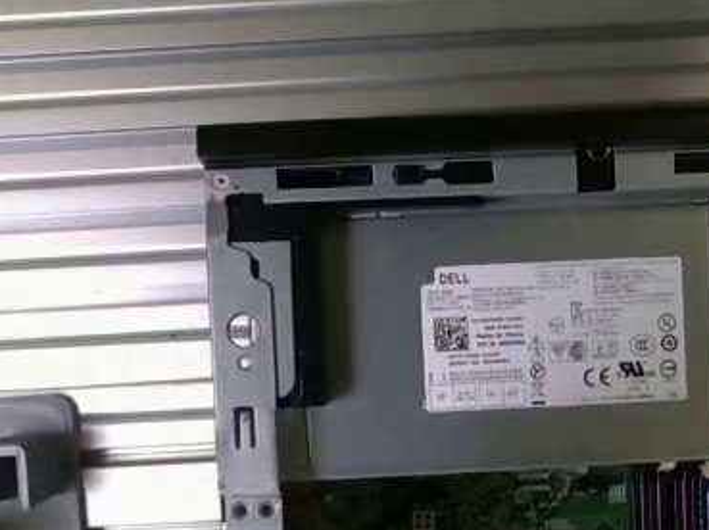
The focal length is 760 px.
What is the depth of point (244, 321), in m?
0.21
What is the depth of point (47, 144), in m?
0.38
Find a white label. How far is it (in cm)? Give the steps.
Pixel: (588, 331)
Edge pixels: (424, 340), (683, 328)
Size in the image = √((683 − 424)² + (340 − 328)²) = 259 px
Actual size ≈ 7.7 cm
Depth = focal length × actual size ÷ size in the image = 760 × 7.7 ÷ 259 = 22.6 cm
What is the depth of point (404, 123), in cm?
21.3
